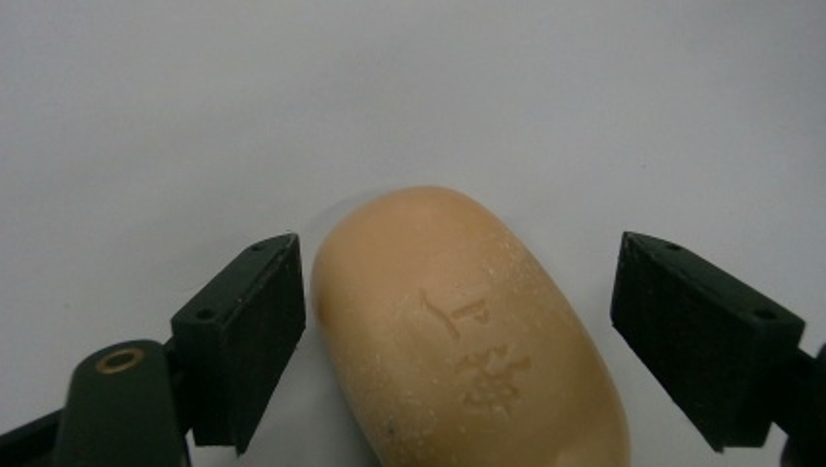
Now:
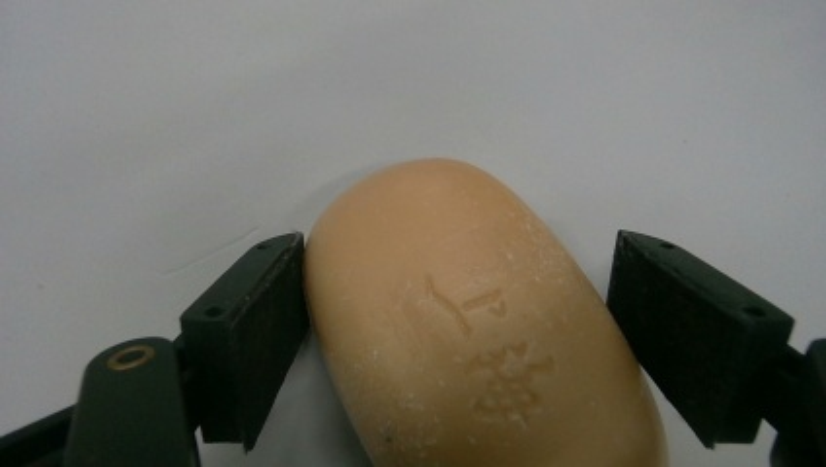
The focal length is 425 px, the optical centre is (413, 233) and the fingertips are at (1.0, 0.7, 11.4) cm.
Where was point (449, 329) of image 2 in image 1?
[441, 335]
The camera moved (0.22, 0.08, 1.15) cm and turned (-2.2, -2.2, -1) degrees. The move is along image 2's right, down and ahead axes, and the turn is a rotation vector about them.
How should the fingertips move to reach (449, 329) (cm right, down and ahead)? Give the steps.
In image 1: (441, 335)
Lens distortion: small
With the camera's turn undone = (441, 335) rotated by (2.2, 2.2, 1) degrees = (455, 319)
Shift in y = 319 - 329 = -10 px
Pixels from centre = 319 - 233 = 86 px
Depth = (focal length * move down - pixels from centre * move ahead) / shift = (425 * 0.08 - 86 * 1.15) / (-10) = (34 - 98.9) / (-10) = -64.9 / (-10) = 6.5 cm
Right of the camera = (x - centre x) * depth / focal length = (449 - 413) * 6.5 / 425 = 0.6 cm
Down from the camera = (y - centre y) * depth / focal length = (329 - 233) * 6.5 / 425 = 1.5 cm
From the fingertips = (right, down, depth) - fingertips = (0.6, 1.5, 6.5) - (1.0, 0.7, 11.4) = (-0.4, 0.8, -4.9) cm
Between the fingers? maybe
